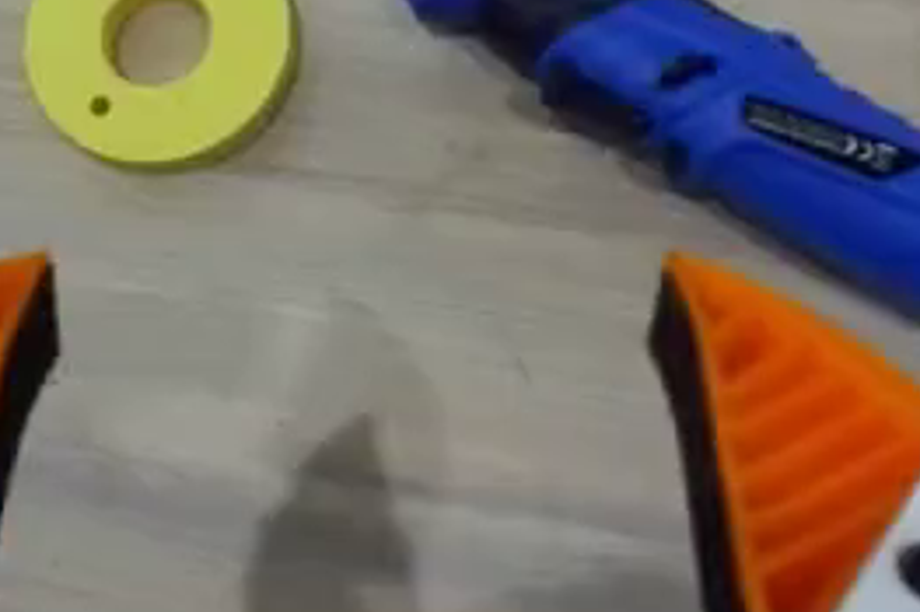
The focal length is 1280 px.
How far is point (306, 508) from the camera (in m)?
0.395
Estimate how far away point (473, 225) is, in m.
0.413
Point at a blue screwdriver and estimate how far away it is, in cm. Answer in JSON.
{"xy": [690, 85], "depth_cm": 37.5}
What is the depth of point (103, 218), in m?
0.427
